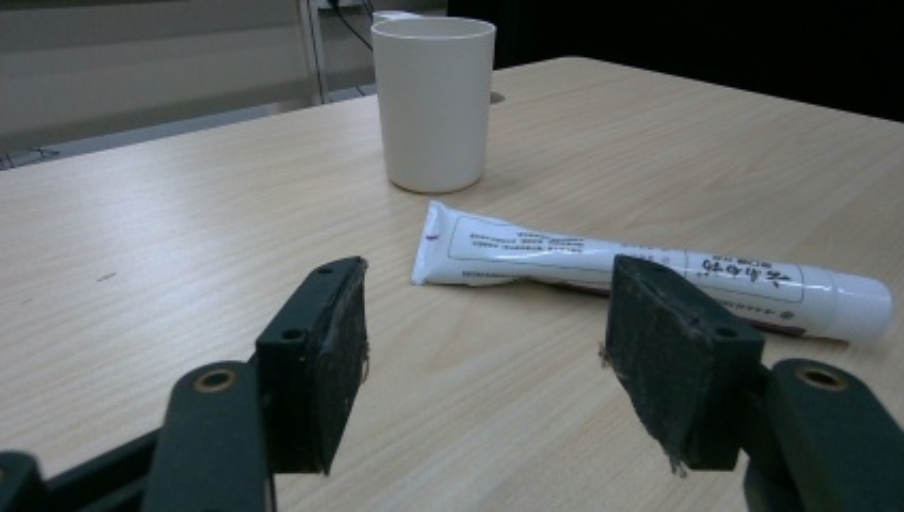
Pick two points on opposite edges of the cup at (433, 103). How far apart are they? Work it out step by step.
True size ≈ 6.8 cm
Opposite edges: (377, 100), (488, 107)
Size in pixels = √((488 − 377)² + (107 − 100)²) = 111 px
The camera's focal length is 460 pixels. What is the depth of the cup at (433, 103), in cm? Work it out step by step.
Distance = focal length × true size / size in pixels = 460 × 6.8 / 111 = 28.2 cm
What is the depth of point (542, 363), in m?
0.186
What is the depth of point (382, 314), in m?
0.210
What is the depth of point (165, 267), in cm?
23.8
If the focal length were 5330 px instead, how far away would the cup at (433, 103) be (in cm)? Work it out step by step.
Distance = focal length × true size / size in pixels = 5330 × 6.8 / 111 = 326.5 cm
